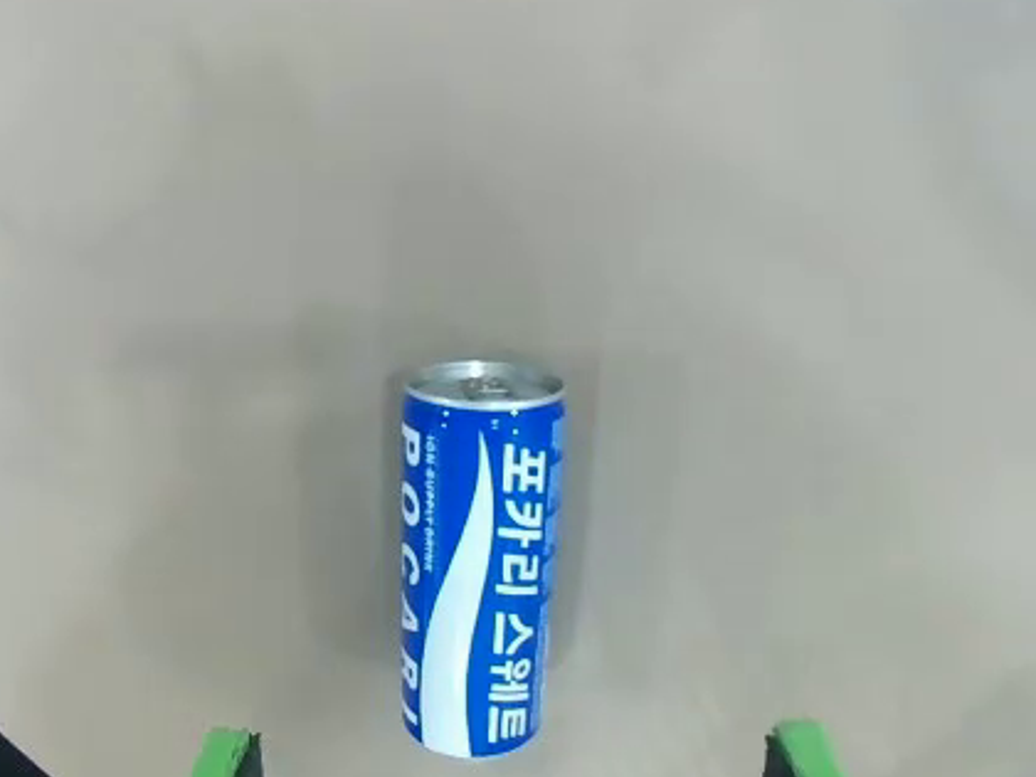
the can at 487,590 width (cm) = 5.1
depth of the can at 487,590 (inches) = 10.9
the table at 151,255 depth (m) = 0.311
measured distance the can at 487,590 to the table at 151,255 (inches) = 6.8
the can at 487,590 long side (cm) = 13.7
